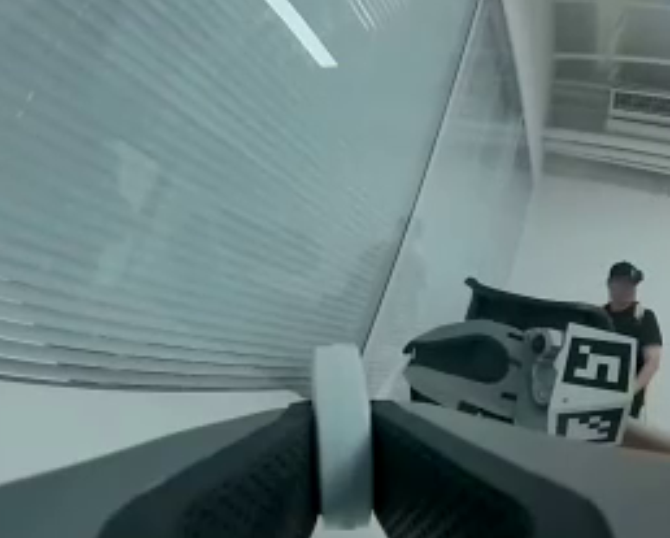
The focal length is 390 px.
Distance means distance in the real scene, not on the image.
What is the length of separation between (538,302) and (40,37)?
2.851ft

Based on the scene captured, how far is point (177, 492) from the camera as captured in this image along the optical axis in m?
0.07

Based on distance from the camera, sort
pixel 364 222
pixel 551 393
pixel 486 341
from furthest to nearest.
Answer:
pixel 364 222, pixel 486 341, pixel 551 393

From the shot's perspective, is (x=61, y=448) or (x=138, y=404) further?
(x=138, y=404)

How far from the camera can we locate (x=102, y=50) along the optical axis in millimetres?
355

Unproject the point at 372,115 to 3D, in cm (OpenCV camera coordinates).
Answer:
(8.6, -34.2, 83.0)

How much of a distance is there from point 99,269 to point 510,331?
0.47 meters

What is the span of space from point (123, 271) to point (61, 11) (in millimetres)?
319

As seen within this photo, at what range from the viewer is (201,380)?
65.0 centimetres

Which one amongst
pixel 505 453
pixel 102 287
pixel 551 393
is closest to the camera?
pixel 505 453

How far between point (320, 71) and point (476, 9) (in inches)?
36.54

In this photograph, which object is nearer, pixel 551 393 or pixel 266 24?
pixel 551 393

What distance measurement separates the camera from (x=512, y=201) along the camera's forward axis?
7.941 feet

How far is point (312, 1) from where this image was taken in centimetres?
58.1

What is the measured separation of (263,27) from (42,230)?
42.1 cm

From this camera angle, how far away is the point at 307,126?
2.211 feet

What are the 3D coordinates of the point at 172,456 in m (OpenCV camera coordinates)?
(-0.034, 0.041, 0.079)

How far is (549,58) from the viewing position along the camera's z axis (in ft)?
8.28

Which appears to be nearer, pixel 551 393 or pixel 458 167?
pixel 551 393

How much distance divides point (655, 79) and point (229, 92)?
11.711 ft

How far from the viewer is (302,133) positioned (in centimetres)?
67.0

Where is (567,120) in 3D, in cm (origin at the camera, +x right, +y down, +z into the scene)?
(204.2, -122.7, 296.1)

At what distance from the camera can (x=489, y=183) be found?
1.79 meters
